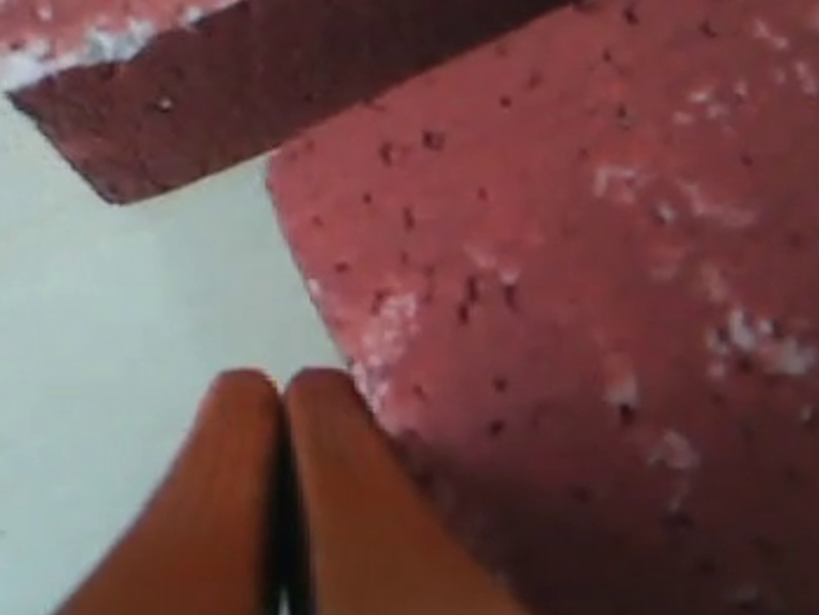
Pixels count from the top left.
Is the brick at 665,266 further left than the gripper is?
No
